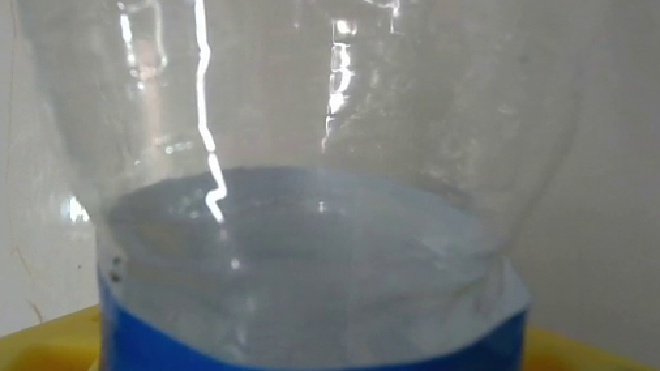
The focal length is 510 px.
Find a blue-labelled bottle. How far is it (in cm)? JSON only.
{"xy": [298, 82], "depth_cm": 17.1}
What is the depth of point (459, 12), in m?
0.163
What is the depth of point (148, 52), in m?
0.188
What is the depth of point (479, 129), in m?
0.157
